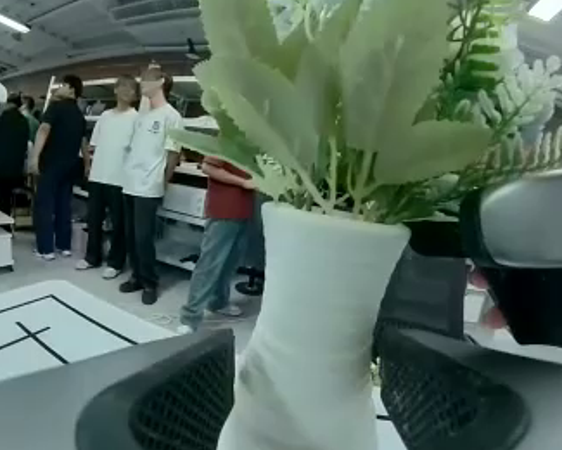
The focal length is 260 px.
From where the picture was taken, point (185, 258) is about 2.39 meters away.
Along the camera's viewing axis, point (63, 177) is 2.02 meters out.
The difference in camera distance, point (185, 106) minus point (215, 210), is 1.18 meters.
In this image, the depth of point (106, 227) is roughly 2.35 meters.
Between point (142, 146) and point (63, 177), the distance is 1.02 meters.
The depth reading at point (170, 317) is 1.79 meters.
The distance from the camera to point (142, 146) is 1.77 meters.
